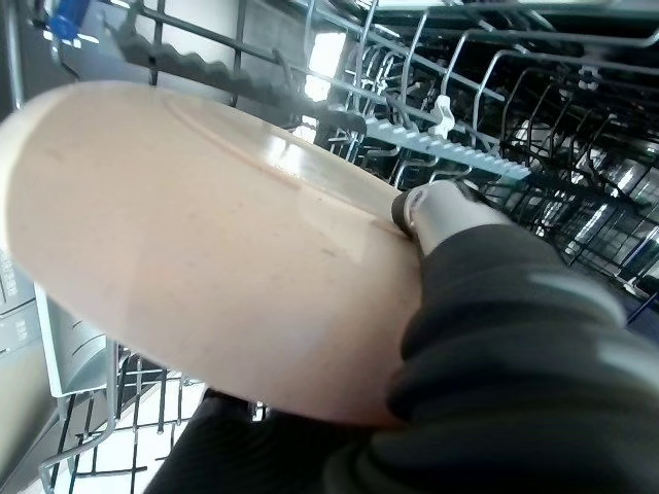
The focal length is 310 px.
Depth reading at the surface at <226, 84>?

The depth of the surface at <226, 84> is 12.2 cm.

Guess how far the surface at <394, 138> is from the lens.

The depth of the surface at <394, 138> is 17.9 cm.

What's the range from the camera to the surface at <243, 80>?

The surface at <243, 80> sits 12.4 cm from the camera.

